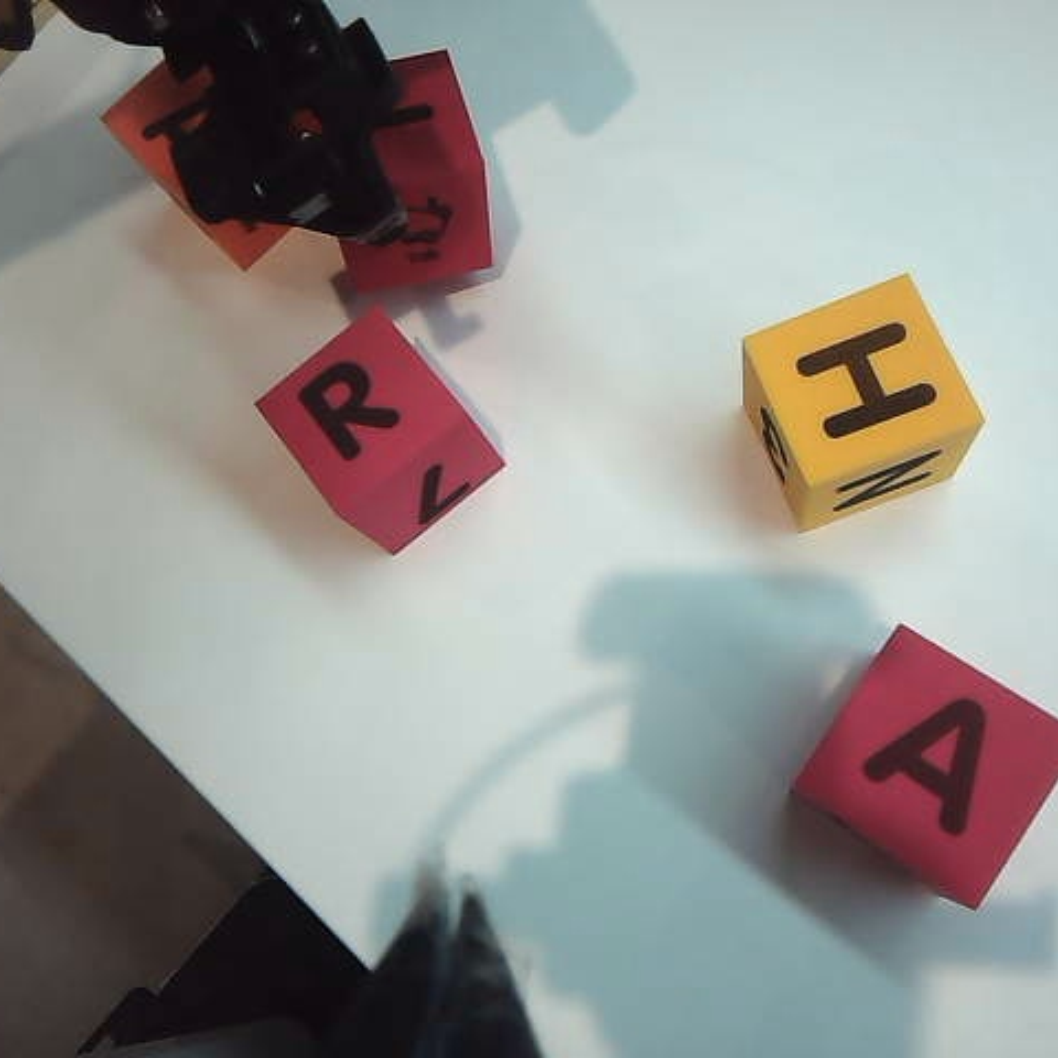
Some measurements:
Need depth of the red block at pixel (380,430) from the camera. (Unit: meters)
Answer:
0.306 m
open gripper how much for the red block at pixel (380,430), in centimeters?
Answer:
6.8 cm
